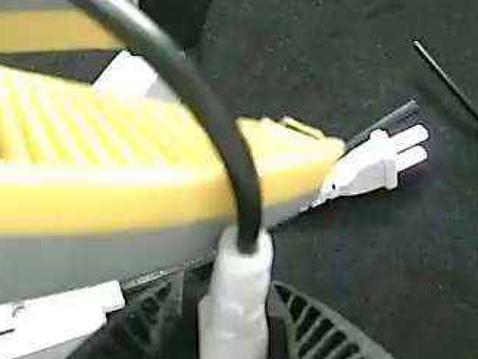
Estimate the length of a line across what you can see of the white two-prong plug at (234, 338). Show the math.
Real size ≈ 1.1 cm
Edge pixels: (199, 338), (268, 338)
Size in the image = 268 - 199 = 69 px
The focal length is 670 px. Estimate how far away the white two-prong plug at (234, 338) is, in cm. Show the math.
Distance = focal length × real size / size in the image = 670 × 1.1 / 69 = 10.7 cm
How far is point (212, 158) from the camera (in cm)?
8.5
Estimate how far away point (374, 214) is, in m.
0.244
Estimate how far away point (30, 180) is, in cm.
6.9
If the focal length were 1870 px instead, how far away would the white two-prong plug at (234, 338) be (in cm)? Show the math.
Distance = focal length × real size / size in the image = 1870 × 1.1 / 69 = 29.8 cm
